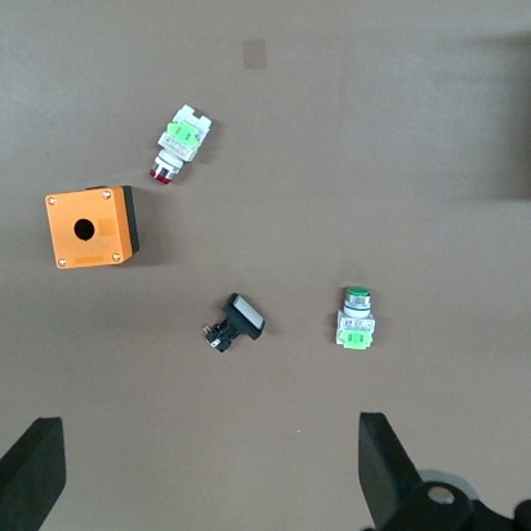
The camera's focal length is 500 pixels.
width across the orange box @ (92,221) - 0.087 m
